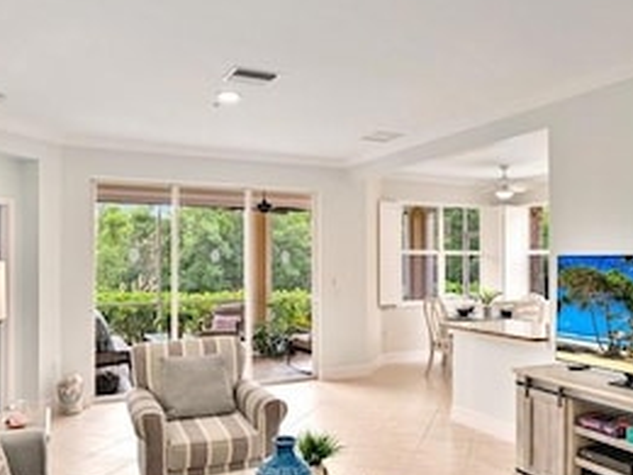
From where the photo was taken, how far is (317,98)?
419 cm

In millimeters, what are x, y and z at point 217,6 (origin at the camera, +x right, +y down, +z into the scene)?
(-435, -1028, 2648)

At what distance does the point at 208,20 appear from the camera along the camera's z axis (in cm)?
281

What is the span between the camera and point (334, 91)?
4.02 m

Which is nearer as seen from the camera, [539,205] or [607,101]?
[607,101]

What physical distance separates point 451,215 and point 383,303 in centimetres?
162

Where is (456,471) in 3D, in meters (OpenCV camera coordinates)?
(0.94, 1.56, 3.90)

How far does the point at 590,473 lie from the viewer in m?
3.29

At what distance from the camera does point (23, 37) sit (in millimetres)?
3050

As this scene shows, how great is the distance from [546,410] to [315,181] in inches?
155

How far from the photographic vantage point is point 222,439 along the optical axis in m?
3.23

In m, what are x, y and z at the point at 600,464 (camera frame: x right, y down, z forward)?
(1.56, 1.24, 3.20)

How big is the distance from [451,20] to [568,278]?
1.77 metres

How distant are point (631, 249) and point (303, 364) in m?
4.73

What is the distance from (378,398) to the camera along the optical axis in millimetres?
5887

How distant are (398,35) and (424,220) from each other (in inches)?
198

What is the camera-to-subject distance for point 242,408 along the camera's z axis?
3653 millimetres

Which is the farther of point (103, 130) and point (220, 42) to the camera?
point (103, 130)

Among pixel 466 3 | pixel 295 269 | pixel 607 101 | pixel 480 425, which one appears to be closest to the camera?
pixel 466 3

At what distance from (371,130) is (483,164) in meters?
2.16

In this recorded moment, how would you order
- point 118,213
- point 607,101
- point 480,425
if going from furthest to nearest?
point 118,213
point 480,425
point 607,101

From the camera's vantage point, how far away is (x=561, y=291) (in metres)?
3.70
